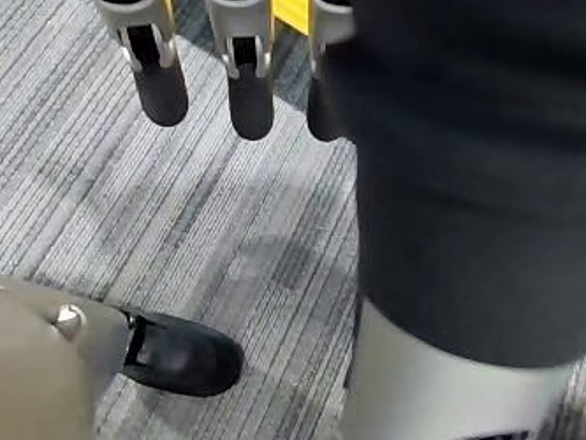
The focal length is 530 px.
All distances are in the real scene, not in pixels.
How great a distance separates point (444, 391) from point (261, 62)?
131 mm

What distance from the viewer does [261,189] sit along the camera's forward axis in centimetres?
58.4

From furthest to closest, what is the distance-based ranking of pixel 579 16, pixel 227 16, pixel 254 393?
pixel 254 393 > pixel 227 16 > pixel 579 16

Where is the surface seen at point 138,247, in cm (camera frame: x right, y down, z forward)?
(-15.5, 2.7, 54.1)

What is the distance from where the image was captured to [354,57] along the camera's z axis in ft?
0.206

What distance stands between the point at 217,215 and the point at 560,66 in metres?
0.527

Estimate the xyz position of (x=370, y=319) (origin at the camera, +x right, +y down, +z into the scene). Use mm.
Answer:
(11, 14, 72)

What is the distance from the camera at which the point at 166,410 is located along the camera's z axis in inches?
19.64

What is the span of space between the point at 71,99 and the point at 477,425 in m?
0.596

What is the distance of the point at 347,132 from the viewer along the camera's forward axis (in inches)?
2.59

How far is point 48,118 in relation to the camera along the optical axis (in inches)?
22.56

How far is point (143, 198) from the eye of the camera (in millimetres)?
560

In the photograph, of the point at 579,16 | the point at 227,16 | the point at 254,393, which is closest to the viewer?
the point at 579,16

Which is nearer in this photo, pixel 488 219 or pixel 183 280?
pixel 488 219

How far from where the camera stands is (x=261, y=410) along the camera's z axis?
1.678 ft

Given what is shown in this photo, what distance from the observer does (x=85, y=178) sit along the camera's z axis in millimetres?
557

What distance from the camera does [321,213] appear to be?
58.7 cm

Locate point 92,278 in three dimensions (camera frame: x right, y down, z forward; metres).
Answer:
(-0.194, 0.057, 0.524)

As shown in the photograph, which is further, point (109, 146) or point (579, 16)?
point (109, 146)

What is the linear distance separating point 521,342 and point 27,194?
0.561 metres

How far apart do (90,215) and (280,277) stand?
0.200m

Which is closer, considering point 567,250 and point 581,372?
point 567,250

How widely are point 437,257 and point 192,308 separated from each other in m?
0.490
